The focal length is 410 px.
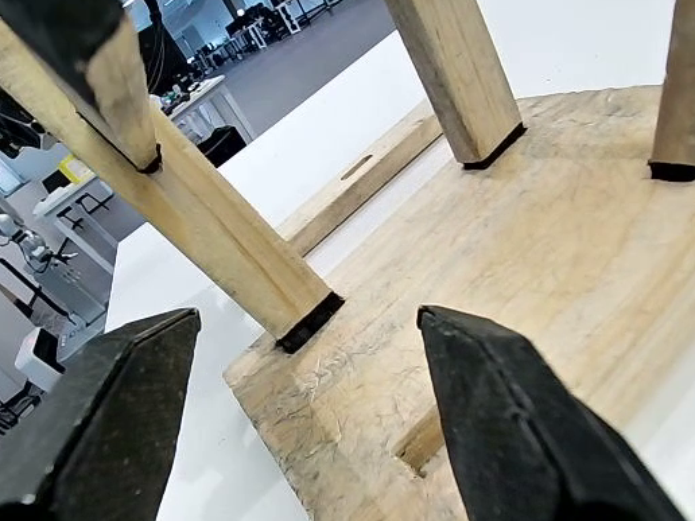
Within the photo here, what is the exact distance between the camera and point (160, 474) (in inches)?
2.82

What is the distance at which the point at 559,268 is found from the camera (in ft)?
0.527

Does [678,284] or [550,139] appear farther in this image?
[550,139]

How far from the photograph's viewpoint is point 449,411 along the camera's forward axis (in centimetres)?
8.4

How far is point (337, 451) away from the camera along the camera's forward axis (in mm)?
142

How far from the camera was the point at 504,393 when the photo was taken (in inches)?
2.46

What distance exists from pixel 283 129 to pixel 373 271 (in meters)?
0.475

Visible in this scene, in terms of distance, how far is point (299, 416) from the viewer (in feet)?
0.551

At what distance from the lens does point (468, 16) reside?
0.723ft

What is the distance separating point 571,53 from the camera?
323mm

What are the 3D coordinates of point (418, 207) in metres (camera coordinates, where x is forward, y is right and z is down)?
(0.247, 0.041, -0.030)

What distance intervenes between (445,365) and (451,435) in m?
0.014

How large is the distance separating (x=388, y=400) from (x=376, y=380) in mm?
12

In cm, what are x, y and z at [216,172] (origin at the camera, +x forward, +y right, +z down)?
(18.3, -5.9, -3.9)

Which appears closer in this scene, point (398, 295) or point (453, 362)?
point (453, 362)

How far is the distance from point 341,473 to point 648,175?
6.51 inches

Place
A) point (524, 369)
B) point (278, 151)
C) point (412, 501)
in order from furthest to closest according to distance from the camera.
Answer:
point (278, 151) → point (412, 501) → point (524, 369)

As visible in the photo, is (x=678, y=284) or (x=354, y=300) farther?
(x=354, y=300)

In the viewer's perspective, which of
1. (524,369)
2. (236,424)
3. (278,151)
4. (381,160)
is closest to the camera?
(524,369)

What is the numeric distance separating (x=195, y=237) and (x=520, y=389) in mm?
153

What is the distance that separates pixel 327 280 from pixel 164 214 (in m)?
0.097

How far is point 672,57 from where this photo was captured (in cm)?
15.8

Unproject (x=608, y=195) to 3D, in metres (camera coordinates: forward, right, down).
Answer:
(0.180, 0.105, -0.025)
